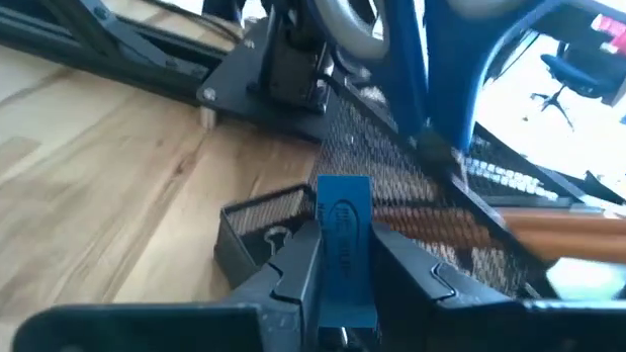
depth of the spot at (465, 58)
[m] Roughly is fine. 0.09 m.
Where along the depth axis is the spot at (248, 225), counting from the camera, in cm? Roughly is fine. 17 cm.
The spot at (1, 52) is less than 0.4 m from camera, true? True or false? True.
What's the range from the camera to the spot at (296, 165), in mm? 255 mm.
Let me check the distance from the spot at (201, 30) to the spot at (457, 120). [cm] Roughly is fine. 35 cm.
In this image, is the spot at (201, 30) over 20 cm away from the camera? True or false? True.
